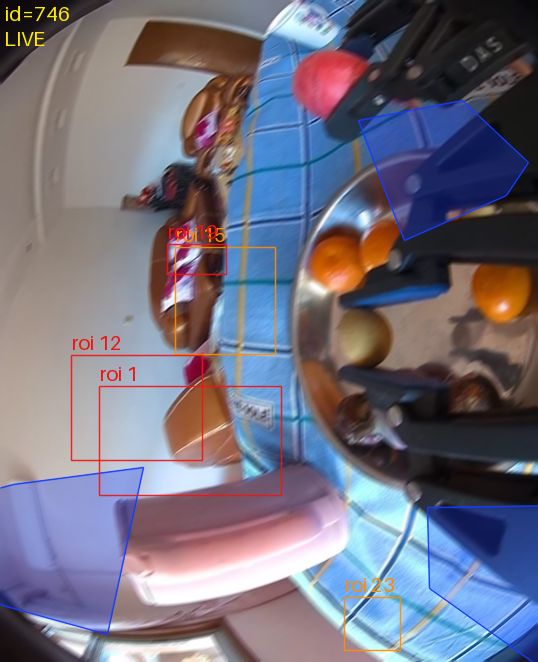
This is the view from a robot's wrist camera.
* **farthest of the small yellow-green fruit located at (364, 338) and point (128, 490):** Point (128, 490).
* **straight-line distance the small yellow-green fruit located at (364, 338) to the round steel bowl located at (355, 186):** 0.14 m.
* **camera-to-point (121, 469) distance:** 1.63 m.
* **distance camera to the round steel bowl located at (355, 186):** 0.17 m.
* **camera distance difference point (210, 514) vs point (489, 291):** 0.08 m.
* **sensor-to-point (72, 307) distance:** 2.15 m.
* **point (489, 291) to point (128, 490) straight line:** 2.40 m.
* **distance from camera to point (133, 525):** 0.14 m.
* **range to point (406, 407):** 0.07 m.
